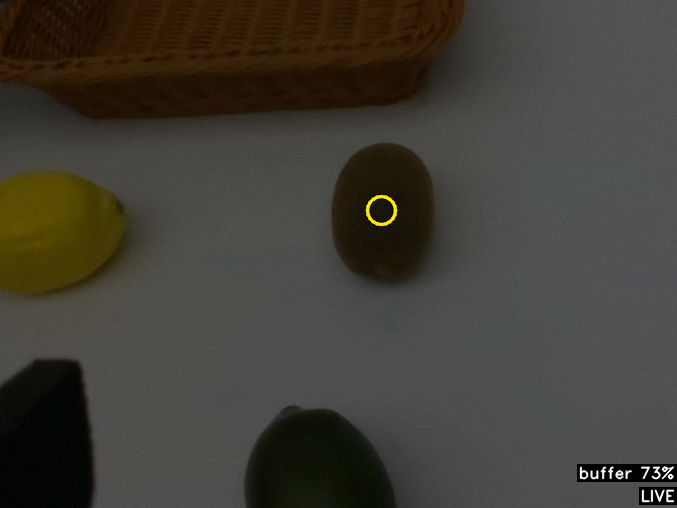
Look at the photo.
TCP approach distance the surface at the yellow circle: 30.3 centimeters.
